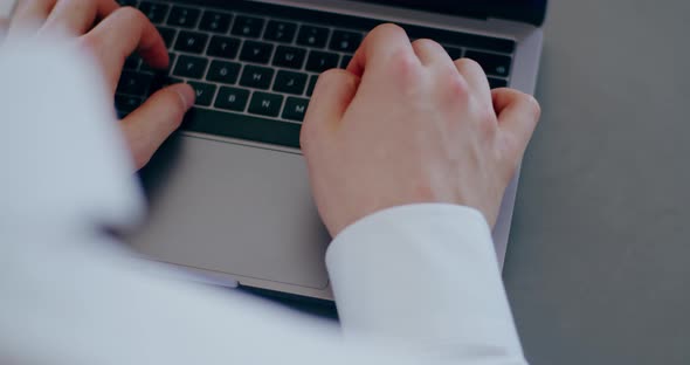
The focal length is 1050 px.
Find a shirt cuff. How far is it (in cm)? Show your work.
Position in the image: (422, 279)
Endpoints: (331, 243), (511, 316)
Span in the image = √((511 - 331)² + (316 - 243)²) = 194 px
True span ≈ 8.9 cm
Depth = focal length · true span / span in the image = 1050 · 8.9 / 194 = 48.2 cm
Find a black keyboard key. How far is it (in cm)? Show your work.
Position in the image: (242, 126)
Endpoints: (185, 117), (298, 136)
Span in the image = √((298 - 185)² + (136 - 117)²) = 115 px
True span ≈ 6.3 cm
Depth = focal length · true span / span in the image = 1050 · 6.3 / 115 = 57.5 cm
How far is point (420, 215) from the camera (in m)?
0.490
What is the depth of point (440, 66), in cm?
53.5
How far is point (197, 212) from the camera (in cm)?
55.7
